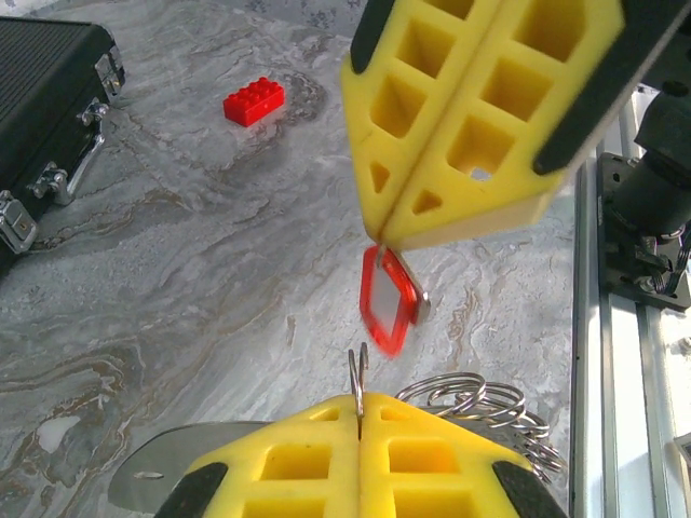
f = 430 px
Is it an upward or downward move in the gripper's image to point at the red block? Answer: Go up.
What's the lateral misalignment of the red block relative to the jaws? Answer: Roughly 106 millimeters left for the red block.
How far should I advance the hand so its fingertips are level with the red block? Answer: About 402 millimeters.
